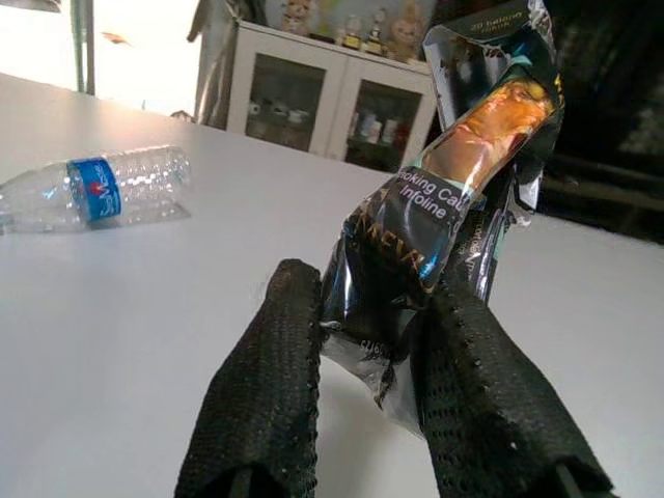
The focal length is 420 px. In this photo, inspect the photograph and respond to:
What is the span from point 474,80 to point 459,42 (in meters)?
0.011

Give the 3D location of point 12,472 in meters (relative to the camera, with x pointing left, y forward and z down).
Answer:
(0.117, 0.152, 0.083)

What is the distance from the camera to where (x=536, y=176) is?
0.362ft

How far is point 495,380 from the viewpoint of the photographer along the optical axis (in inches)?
2.39

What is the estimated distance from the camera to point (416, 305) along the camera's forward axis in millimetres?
74

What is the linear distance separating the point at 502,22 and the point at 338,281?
7.6 cm

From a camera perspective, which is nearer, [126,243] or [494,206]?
[494,206]

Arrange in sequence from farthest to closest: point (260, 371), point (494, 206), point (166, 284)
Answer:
point (166, 284)
point (494, 206)
point (260, 371)

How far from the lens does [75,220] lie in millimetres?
307

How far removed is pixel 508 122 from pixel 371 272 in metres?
0.042

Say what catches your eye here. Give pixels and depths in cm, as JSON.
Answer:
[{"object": "dark foil snack wrapper", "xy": [457, 177], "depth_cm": 7.6}, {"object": "bottle", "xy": [93, 188], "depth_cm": 30.2}]

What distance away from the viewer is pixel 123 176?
32.4 centimetres

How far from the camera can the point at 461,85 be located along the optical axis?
4.49 inches

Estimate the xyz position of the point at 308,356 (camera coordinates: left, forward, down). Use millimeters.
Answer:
(4, 65, 17)

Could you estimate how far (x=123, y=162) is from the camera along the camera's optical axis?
328 mm

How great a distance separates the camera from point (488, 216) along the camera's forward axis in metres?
0.099

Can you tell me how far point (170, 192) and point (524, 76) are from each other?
0.320 meters

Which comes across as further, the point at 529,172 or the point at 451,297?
the point at 529,172
